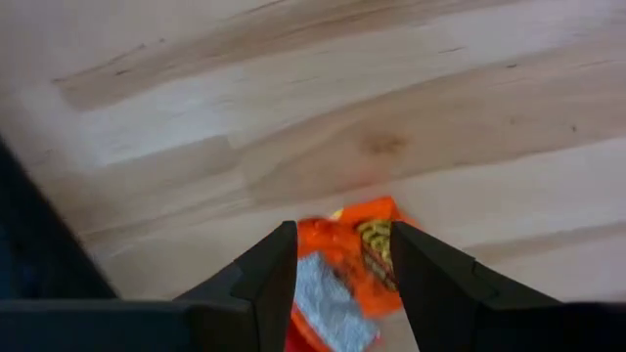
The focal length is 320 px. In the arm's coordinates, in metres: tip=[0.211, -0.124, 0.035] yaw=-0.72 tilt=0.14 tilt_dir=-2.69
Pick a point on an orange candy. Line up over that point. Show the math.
Orange candy: pixel (364, 243)
Where the gripper would land: (342, 173)
Error right in the picture ≈ 0.010 m
Error up in the picture ≈ -0.025 m
Picture right, in the arm's axes = (cos(yaw), sin(yaw)) = (cos(-0.72), sin(-0.72)) = (0.752, -0.659)
Picture up, in the arm's axes = (-sin(yaw), cos(yaw)) = (0.659, 0.752)
Move = error right * picture right + error up * picture up = 0.010 * (0.752, -0.659) + (-0.025) * (0.659, 0.752) = (-0.009, -0.025) m
New position = tip + move = (0.211, -0.124) + (-0.009, -0.025) = (0.202, -0.149) m
Length of the move = sqrt((-0.009)^2 + (-0.025)^2) = 0.027 m
Lined up before the move (within 0.02 m)? 0.027 >= 0.02, so no
